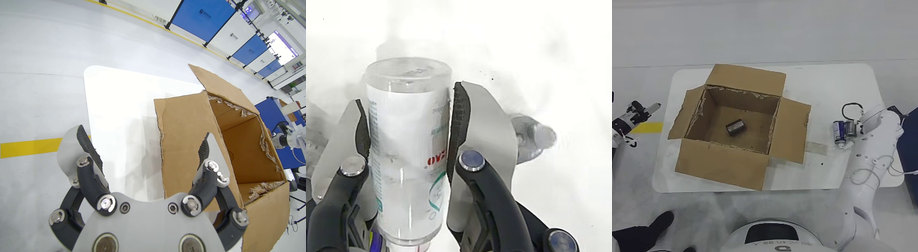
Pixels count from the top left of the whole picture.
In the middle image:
the bottle at pixel (405, 113) observed depth: 102 mm
point (335, 164) or point (318, 56) nearer camera: point (335, 164)
estimated depth of point (341, 2): 116 mm
point (531, 108) z distance from camera: 151 mm
measured depth of point (326, 28): 121 mm
measured distance the bottle at pixel (405, 113) to point (341, 2): 66 mm
point (338, 31) range from camera: 123 mm
camera depth of point (477, 226): 83 mm
